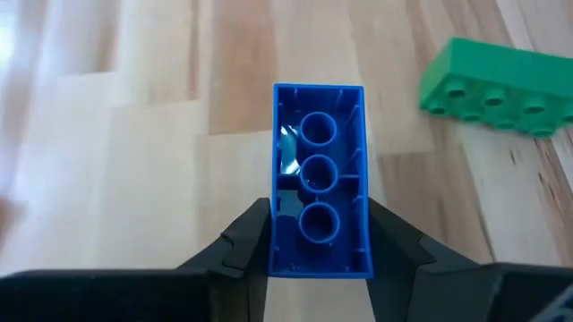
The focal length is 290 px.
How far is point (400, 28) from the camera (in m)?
0.16
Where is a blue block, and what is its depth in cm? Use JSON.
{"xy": [317, 179], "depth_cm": 9.6}
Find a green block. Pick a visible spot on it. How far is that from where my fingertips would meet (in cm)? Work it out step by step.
Where the fingertips would meet: at (315, 214), depth ≈ 11.0 cm
Green block: at (493, 85), depth ≈ 12.0 cm
Forward = object depth - fingertip depth = 12.0 - 11.0 = 1.0 cm
Right of the fingertips ≈ 7.6 cm
Down from the fingertips ≈ -5.2 cm
Straight-line distance = √(forward² + right² + down²) = √(1.0² + 7.6² + (-5.2)²) = 9.3 cm
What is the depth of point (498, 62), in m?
0.12
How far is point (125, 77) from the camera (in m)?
0.16
